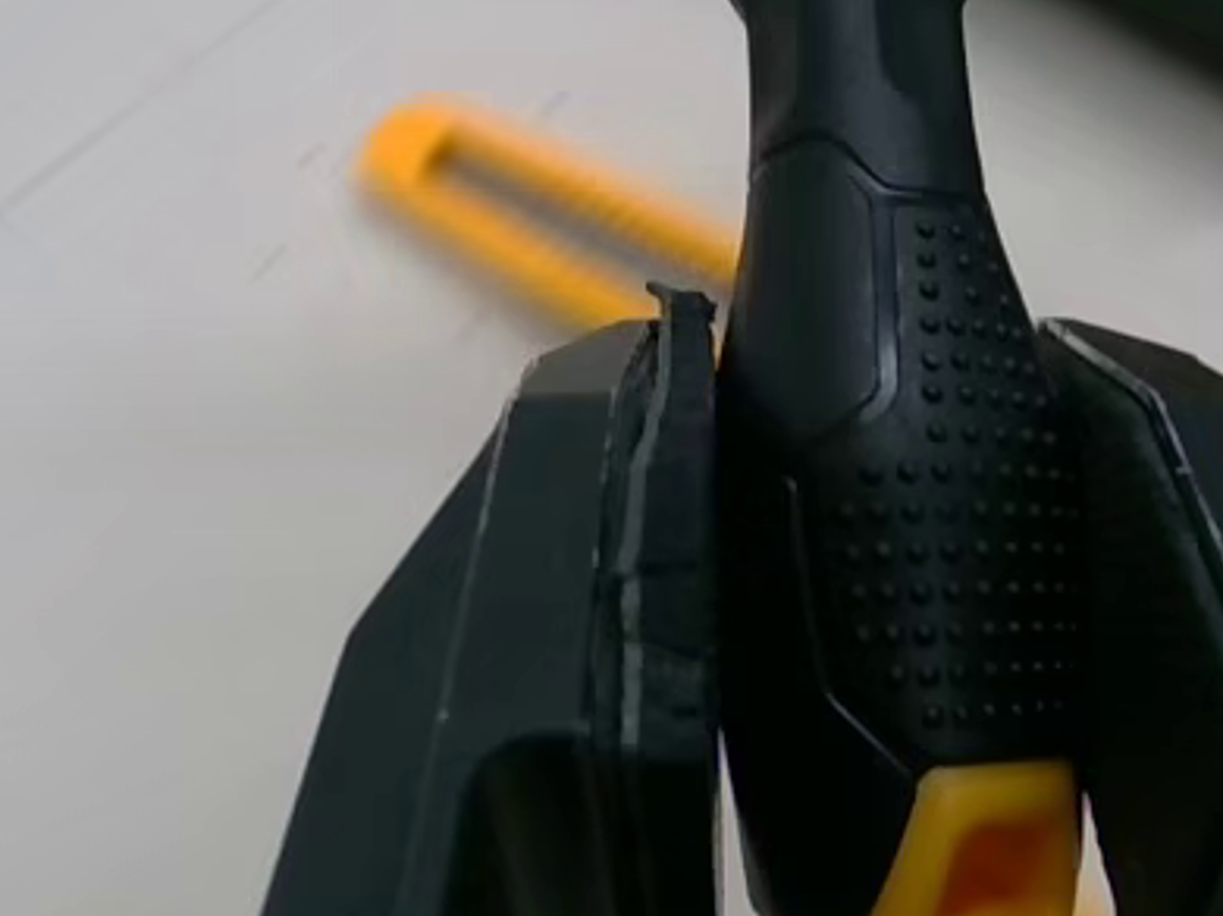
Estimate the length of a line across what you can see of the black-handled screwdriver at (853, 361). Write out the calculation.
Actual span ≈ 2.2 cm
Edge pixels: (722, 363), (1042, 360)
Span in pixels = √((1042 - 722)² + (363 - 360)²) = 320 px
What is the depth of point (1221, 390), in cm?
7.5
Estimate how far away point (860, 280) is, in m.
0.083
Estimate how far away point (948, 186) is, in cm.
8.9
